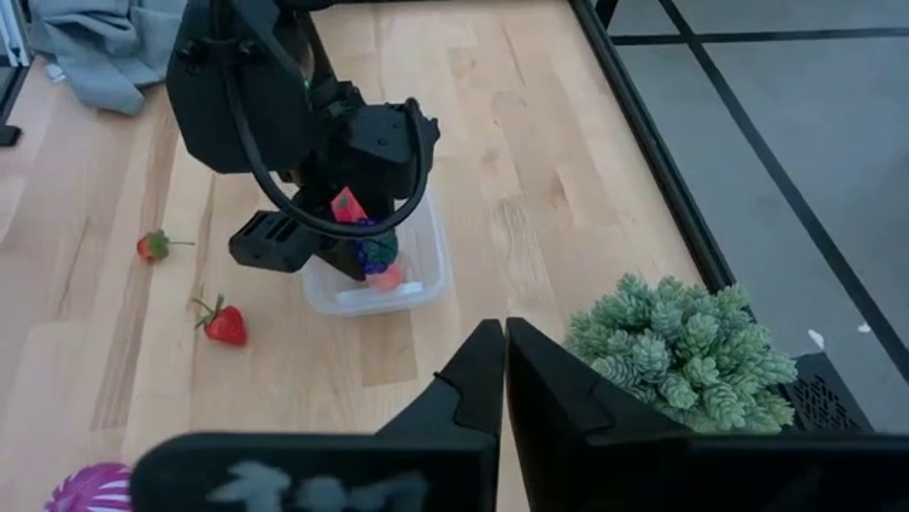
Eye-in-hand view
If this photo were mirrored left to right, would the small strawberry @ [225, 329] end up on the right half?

yes

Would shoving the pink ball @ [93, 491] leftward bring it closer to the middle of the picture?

no

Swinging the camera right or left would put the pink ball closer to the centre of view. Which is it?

left

